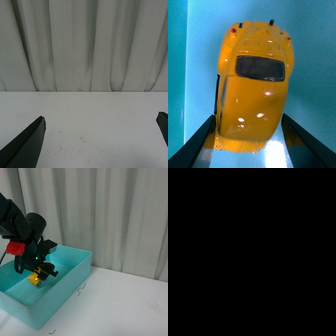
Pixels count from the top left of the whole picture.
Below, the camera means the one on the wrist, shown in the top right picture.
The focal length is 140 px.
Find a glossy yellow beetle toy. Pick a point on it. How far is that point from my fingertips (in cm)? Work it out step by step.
Where the fingertips would meet: pixel (245, 115), depth ~ 10.2 cm
Glossy yellow beetle toy: pixel (253, 88), depth ~ 7.7 cm
Ahead = object depth - fingertip depth = 7.7 - 10.2 = -2.5 cm
Right of the fingertips ~ 0.2 cm
Down from the fingertips ~ -2.0 cm
Straight-line distance = sqrt(ahead**2 + right**2 + down**2) = sqrt((-2.5)**2 + 0.2**2 + (-2.0)**2) = 3.2 cm
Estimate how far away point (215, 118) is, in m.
0.086
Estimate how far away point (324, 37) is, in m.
0.130
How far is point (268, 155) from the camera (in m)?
0.145
